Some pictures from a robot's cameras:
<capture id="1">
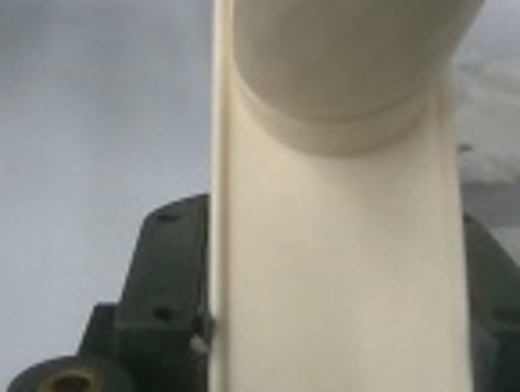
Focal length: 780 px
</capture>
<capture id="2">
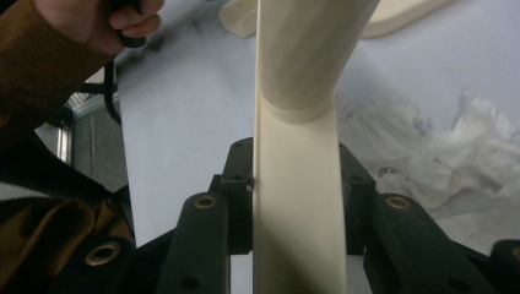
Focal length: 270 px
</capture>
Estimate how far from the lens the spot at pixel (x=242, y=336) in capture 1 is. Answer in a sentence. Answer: That's 8.3cm.
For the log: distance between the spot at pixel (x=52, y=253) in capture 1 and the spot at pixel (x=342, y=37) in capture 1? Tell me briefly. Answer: 20.2cm or so.
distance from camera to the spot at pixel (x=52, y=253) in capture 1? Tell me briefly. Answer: 25.4cm, roughly.
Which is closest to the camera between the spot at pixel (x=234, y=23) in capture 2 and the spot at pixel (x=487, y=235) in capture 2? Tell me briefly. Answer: Should be the spot at pixel (x=487, y=235) in capture 2.
